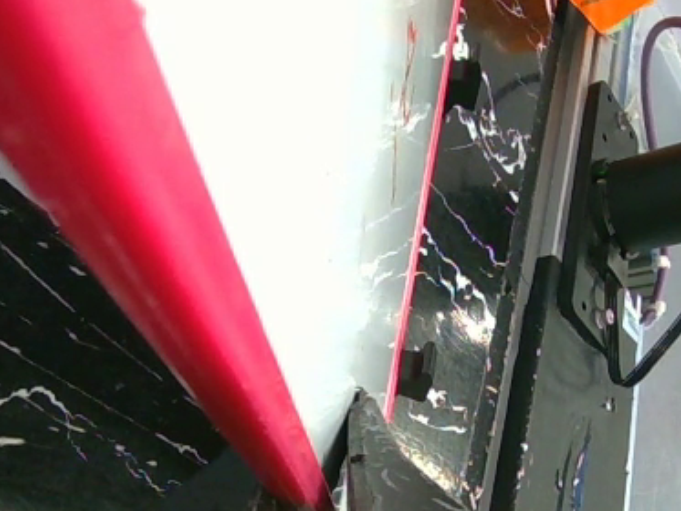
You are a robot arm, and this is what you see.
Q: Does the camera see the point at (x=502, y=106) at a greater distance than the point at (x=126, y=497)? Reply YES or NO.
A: YES
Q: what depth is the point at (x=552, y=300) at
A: 41.0 centimeters
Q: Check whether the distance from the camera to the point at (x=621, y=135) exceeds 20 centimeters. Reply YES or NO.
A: YES
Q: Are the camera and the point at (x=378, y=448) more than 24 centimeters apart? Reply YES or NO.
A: NO
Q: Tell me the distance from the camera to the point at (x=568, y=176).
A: 45.7 centimeters
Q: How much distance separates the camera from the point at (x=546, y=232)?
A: 43.3 centimeters
